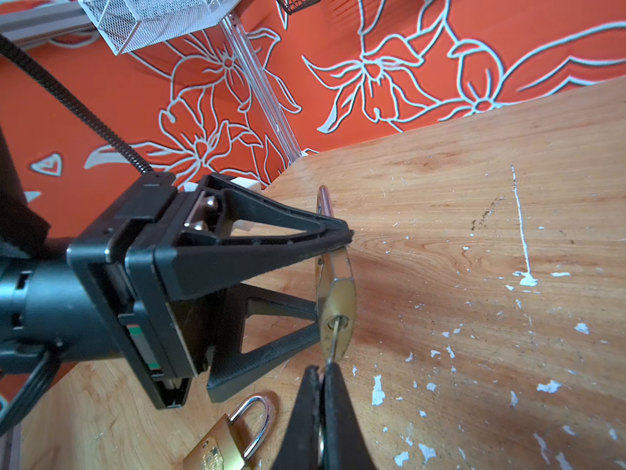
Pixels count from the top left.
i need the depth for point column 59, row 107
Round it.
about 46 cm
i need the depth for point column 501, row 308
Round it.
about 19 cm
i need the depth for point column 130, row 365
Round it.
about 12 cm
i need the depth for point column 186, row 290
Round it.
about 10 cm
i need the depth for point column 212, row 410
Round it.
about 25 cm
